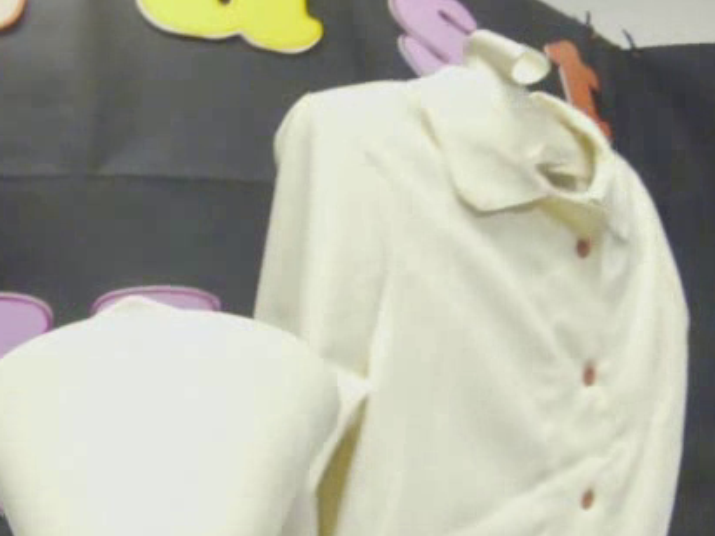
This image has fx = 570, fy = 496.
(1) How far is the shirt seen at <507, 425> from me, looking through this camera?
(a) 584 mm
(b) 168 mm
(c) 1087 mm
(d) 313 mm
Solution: d
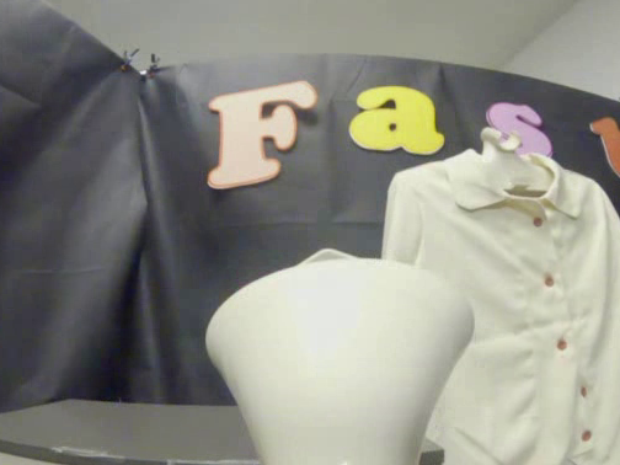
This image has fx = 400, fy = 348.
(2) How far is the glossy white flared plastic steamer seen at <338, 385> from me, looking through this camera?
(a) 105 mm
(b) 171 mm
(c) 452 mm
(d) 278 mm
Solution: a
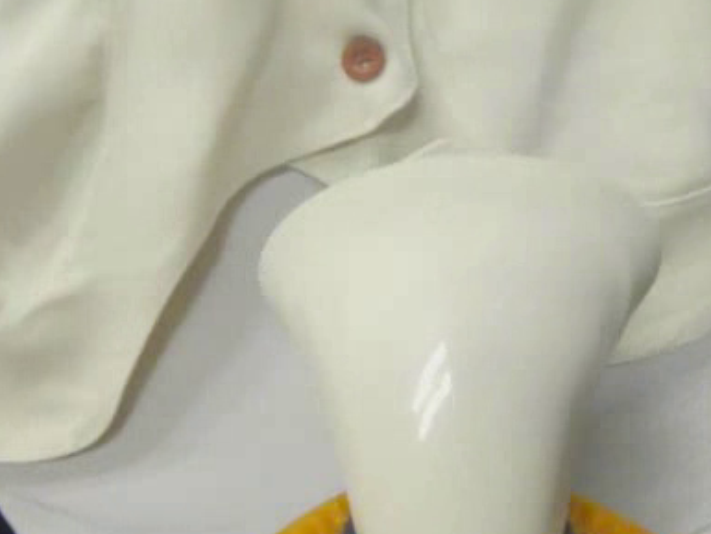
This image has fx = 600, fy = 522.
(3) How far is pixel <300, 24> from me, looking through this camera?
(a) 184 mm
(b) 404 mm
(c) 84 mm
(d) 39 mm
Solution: a
